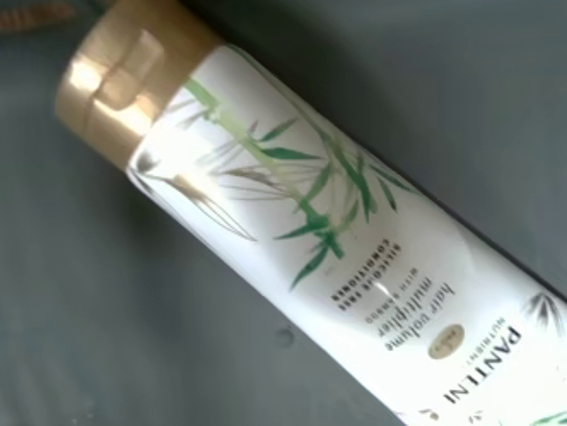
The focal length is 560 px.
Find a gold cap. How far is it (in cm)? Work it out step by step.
Location: (146, 45)
Edge pixels: (80, 135), (180, 5)
Apparent size = √((180 - 80)² + (135 - 5)²) = 164 px
True size ≈ 4.4 cm
Distance = focal length × true size / apparent size = 560 × 4.4 / 164 = 15.0 cm
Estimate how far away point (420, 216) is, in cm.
16.1
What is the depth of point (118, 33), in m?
0.14
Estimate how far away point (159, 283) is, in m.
0.20
